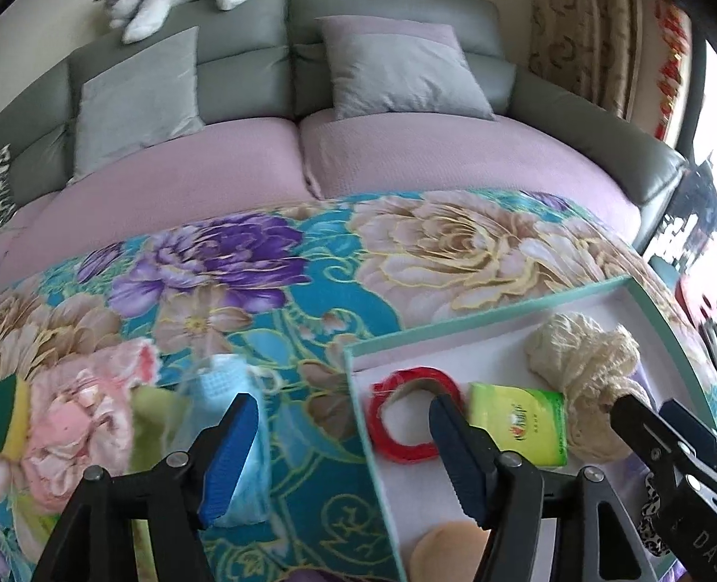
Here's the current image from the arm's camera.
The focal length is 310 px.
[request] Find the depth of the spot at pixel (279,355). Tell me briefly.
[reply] About 19.8cm from the camera.
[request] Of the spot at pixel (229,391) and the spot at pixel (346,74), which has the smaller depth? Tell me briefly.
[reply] That's the spot at pixel (229,391).
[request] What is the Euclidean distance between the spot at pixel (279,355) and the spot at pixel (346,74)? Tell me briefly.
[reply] About 68.5cm apart.
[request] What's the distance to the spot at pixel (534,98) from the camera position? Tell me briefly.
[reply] Somewhere near 76.4cm.
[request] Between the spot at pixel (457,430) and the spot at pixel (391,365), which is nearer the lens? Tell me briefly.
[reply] The spot at pixel (457,430), it seems.
